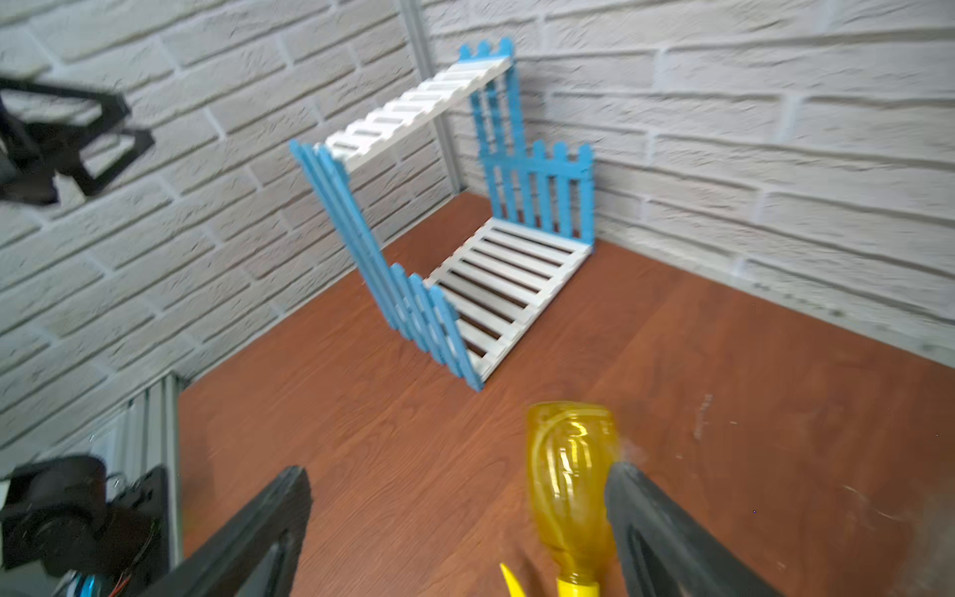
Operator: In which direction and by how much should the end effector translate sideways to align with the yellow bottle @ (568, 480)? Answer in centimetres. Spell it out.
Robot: Right nine centimetres
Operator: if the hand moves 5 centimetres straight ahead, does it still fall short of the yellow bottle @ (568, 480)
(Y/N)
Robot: Y
